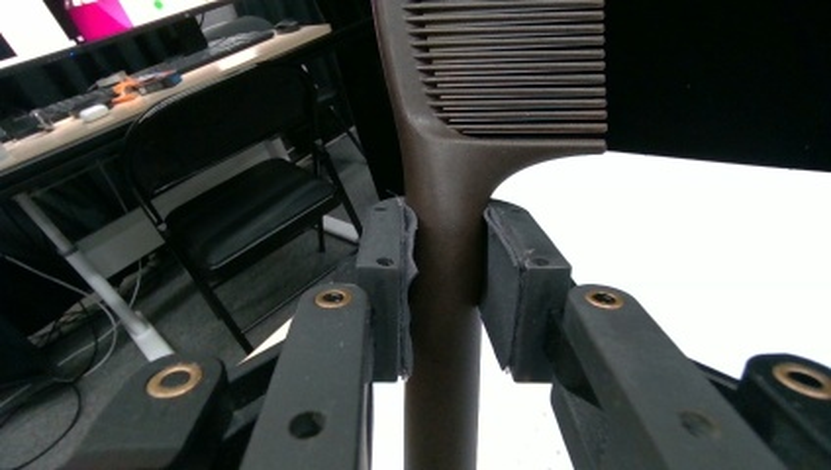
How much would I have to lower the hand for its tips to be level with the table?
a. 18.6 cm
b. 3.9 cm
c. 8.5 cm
a

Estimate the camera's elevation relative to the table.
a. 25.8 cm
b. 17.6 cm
a

